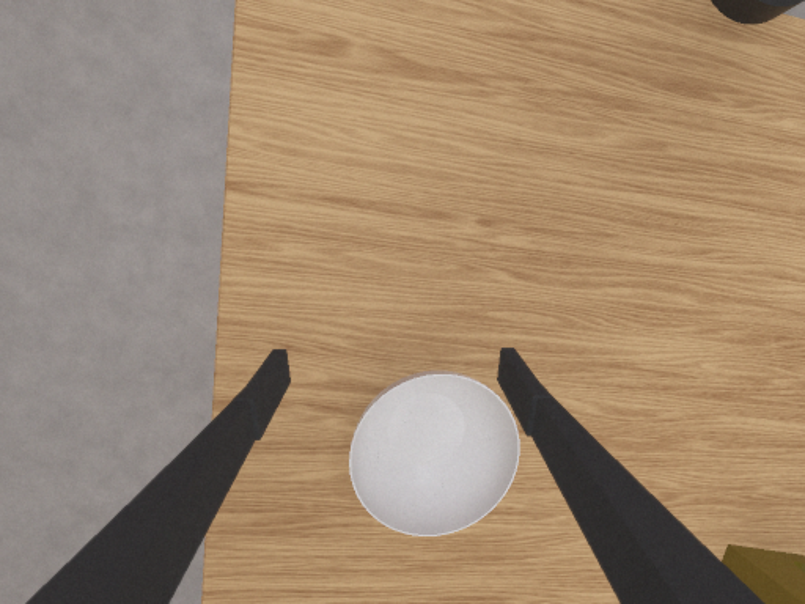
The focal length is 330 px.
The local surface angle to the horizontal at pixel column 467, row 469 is 38 deg.
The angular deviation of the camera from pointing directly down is 10 deg.
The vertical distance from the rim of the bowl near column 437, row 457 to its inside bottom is 3 cm.
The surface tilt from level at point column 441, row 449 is 0 deg.
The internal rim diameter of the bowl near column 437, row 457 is 11 cm.
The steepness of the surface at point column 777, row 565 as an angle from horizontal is 90 deg.
